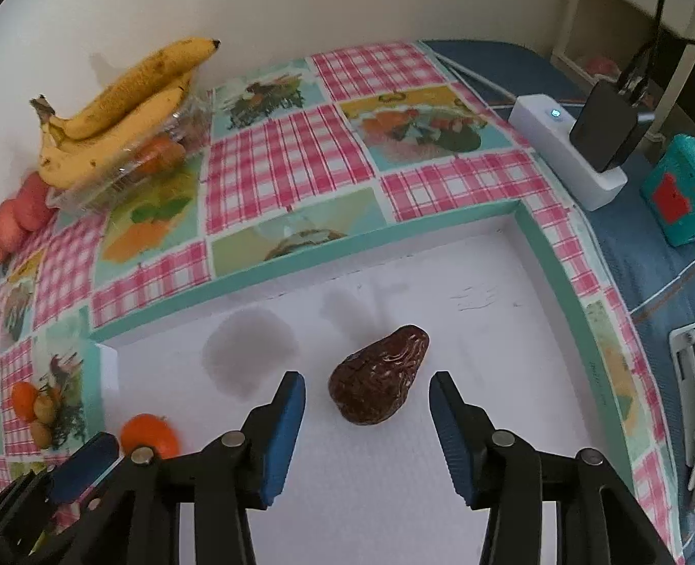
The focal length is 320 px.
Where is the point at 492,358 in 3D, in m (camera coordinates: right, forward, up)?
(0.077, 0.151, -0.040)

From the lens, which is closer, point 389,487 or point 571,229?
point 389,487

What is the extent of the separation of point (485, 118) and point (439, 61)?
0.391 feet

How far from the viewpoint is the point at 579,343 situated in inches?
5.16

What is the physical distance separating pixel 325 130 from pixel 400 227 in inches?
5.17

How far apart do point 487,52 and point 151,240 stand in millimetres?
436

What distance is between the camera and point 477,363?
0.497 feet

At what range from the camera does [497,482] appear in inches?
2.36

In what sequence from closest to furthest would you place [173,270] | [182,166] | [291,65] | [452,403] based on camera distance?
[452,403], [173,270], [182,166], [291,65]

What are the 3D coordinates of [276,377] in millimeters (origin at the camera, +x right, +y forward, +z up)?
(-39, 160, -51)

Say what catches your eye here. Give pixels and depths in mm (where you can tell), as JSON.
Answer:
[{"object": "orange", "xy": [150, 436], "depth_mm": 131}, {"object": "charger", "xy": [611, 126]}, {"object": "dark brown wrinkled avocado", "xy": [378, 376], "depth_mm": 129}, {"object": "teal box", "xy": [689, 198]}]

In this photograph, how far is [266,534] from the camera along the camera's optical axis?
0.124 m

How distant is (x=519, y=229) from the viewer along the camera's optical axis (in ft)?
0.536

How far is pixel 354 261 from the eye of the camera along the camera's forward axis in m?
0.173

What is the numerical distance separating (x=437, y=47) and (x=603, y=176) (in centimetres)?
26.6

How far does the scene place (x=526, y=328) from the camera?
155 millimetres

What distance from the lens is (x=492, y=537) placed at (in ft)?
0.137

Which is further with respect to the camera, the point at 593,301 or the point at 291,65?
the point at 291,65
